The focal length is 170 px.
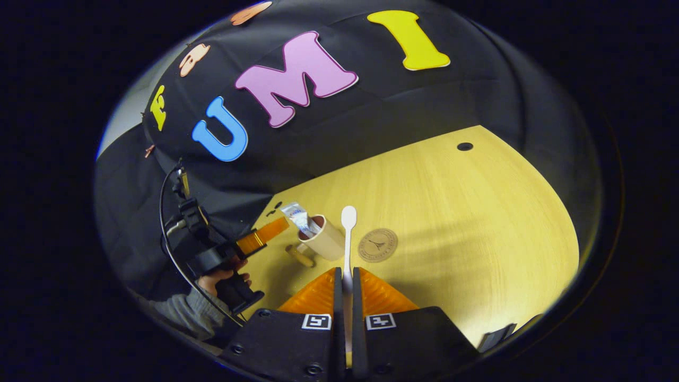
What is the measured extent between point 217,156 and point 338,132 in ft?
2.05

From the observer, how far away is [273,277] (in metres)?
0.42

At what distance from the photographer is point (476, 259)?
0.605 feet

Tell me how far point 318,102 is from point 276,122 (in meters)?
0.18

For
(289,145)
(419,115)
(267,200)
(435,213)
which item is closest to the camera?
(435,213)

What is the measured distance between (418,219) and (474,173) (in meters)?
0.19

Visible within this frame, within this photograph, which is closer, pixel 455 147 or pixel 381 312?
pixel 381 312

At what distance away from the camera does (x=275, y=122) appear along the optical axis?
0.56m

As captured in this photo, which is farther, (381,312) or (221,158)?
(221,158)

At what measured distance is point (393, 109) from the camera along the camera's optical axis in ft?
1.59

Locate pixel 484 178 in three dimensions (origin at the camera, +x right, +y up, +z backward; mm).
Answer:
(324, 44, -281)

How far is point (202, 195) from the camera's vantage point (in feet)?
2.83

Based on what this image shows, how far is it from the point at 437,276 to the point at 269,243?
57.1 centimetres

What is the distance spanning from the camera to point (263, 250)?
57.3cm

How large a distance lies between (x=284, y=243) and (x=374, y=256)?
0.35 metres

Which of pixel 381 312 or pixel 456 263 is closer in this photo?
pixel 381 312

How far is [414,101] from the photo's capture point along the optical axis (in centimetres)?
44.2

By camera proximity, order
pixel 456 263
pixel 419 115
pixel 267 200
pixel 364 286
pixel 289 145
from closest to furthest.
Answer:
1. pixel 364 286
2. pixel 456 263
3. pixel 419 115
4. pixel 289 145
5. pixel 267 200

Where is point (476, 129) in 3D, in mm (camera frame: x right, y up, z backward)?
(486, 267, -416)

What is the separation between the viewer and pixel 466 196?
0.942 ft

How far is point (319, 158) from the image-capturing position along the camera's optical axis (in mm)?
692

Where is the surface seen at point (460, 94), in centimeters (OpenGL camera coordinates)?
(40.2, 38.7, -36.1)

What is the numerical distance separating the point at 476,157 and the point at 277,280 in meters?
0.67
